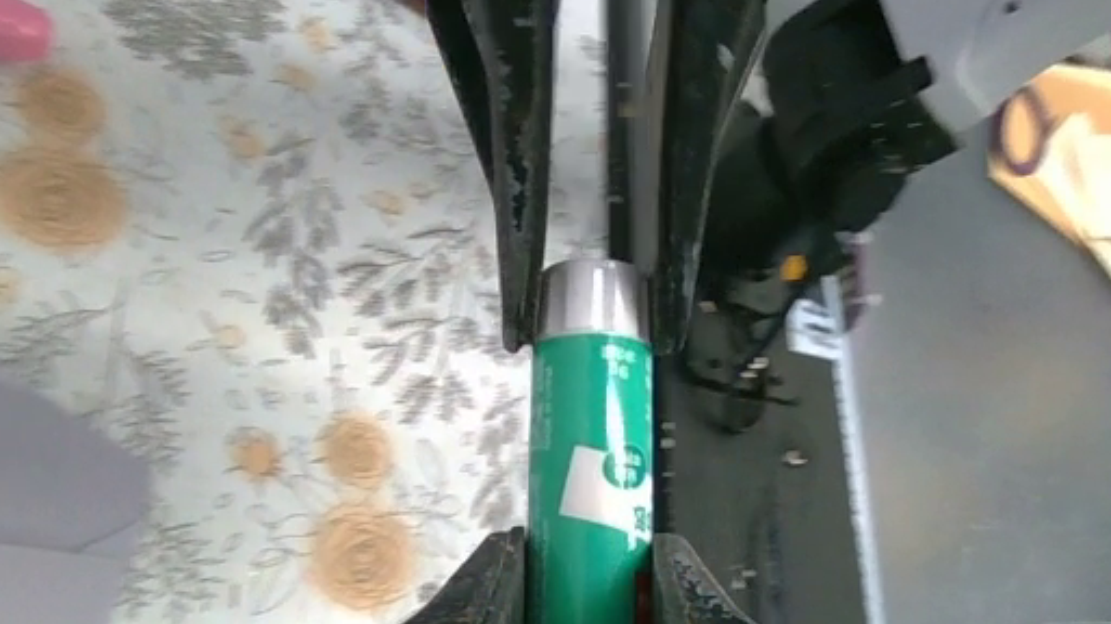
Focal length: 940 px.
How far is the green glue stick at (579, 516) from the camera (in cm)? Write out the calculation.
Actual size: about 1.8 cm
Edge pixels: (528, 516), (649, 517)
Size in the image = sqrt((649 - 528)^2 + (517 - 516)^2) = 121 px
Depth = focal length * actual size / size in the image = 940 * 1.8 / 121 = 14.0 cm
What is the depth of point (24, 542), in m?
0.294
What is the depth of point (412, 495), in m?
0.370
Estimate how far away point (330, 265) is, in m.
0.388
